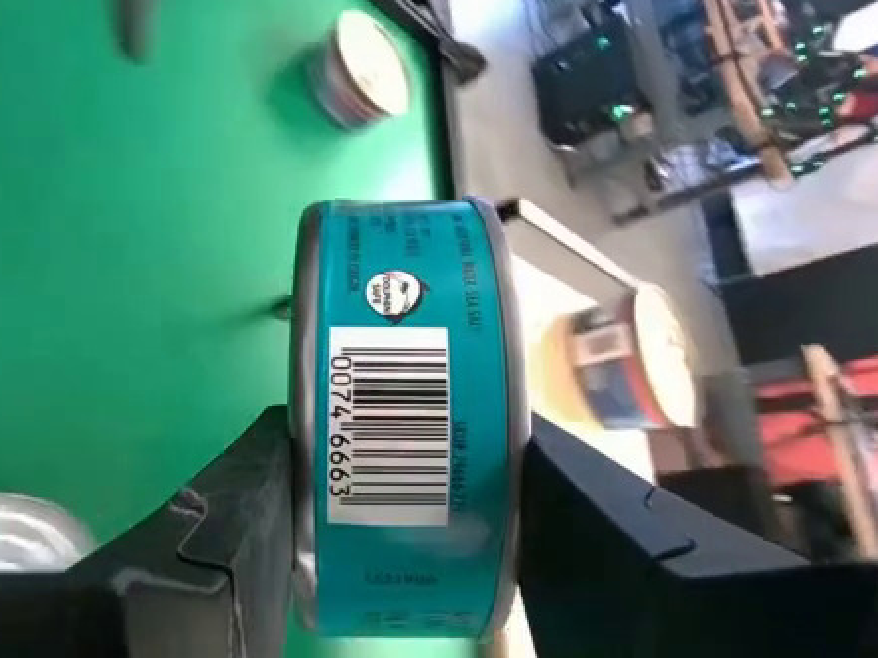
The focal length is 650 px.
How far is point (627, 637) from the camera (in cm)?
6.4
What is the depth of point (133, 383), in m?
0.34
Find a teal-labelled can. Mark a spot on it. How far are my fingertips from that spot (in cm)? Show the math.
Where the fingertips would meet: at (409, 440), depth ≈ 10.9 cm
Teal-labelled can: at (405, 444), depth ≈ 8.9 cm
Ahead = object depth − fingertip depth = 8.9 − 10.9 = -2.0 cm
Right of the fingertips ≈ -0.2 cm
Down from the fingertips ≈ -0.3 cm
Straight-line distance = √(ahead² + right² + down²) = √((-2.0)² + (-0.2)² + (-0.3)²) = 2.0 cm
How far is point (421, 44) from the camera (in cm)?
66.8
